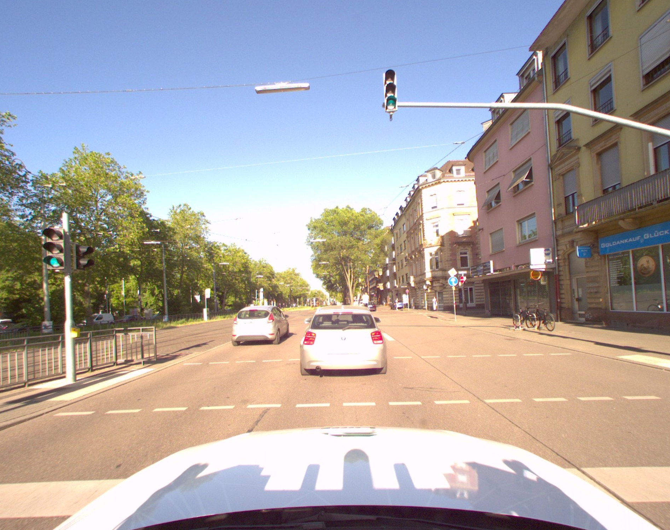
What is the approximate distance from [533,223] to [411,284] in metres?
28.1

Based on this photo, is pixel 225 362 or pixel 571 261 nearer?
pixel 225 362

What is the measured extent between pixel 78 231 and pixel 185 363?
3375 cm

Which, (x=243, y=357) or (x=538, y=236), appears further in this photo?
(x=538, y=236)

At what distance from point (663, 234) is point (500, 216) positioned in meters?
12.3

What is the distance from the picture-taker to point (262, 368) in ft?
25.2

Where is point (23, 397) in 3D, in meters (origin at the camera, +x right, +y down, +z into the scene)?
(-5.27, 2.22, 5.75)

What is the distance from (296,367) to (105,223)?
3620cm

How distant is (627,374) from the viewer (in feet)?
20.2

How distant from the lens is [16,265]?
30442mm

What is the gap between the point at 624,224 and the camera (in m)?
12.7

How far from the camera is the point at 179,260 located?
54.5m

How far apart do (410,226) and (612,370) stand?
47.1m

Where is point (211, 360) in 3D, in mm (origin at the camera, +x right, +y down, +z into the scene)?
(-3417, 2613, 9353)

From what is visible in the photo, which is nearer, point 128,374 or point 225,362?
point 128,374

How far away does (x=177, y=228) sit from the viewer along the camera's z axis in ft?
155

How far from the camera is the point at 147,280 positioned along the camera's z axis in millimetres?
50326

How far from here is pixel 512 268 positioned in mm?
22216

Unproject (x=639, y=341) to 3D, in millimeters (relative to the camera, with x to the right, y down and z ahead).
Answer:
(8966, 2221, 9723)

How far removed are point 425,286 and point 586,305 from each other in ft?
88.1

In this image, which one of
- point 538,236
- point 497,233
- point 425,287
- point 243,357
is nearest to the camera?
point 243,357

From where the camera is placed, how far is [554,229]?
57.5 ft

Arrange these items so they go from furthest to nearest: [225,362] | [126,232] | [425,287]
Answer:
[425,287], [126,232], [225,362]
